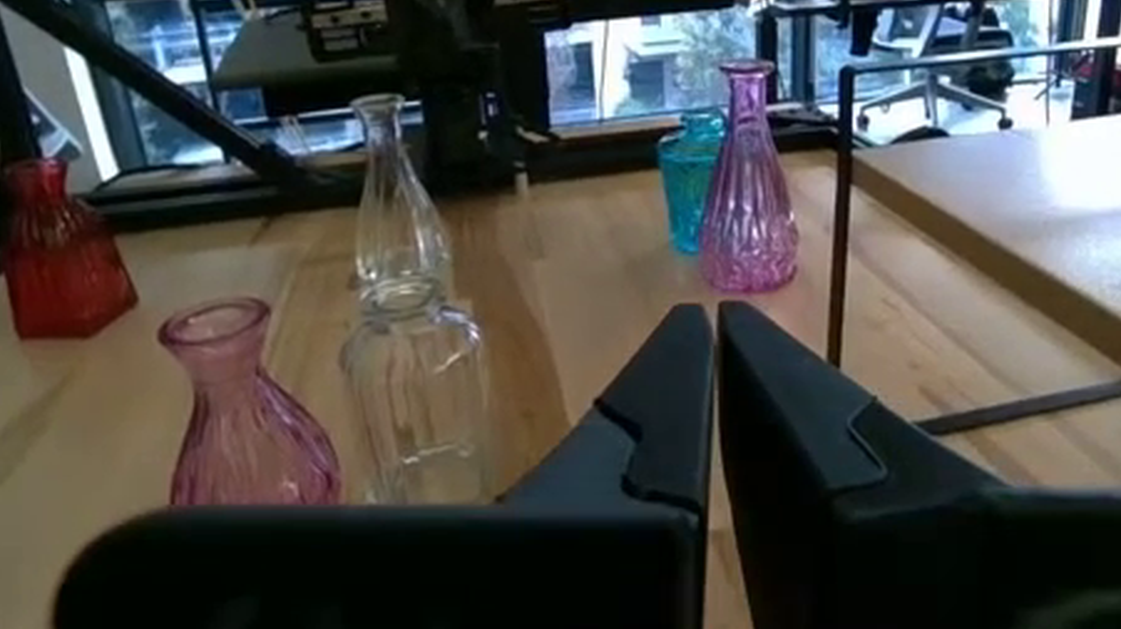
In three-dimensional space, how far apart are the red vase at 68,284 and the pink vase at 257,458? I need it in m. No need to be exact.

The vector from the red vase at 68,284 to the pink vase at 257,458 has a length of 0.32 m.

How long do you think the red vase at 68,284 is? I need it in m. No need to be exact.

The estimated length of the red vase at 68,284 is 0.12 m.

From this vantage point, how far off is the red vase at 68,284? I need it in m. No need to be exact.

The red vase at 68,284 lies at roughly 0.52 m from the camera.

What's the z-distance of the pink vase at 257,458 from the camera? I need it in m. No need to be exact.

The camera sees the pink vase at 257,458 at a depth of 0.30 m.

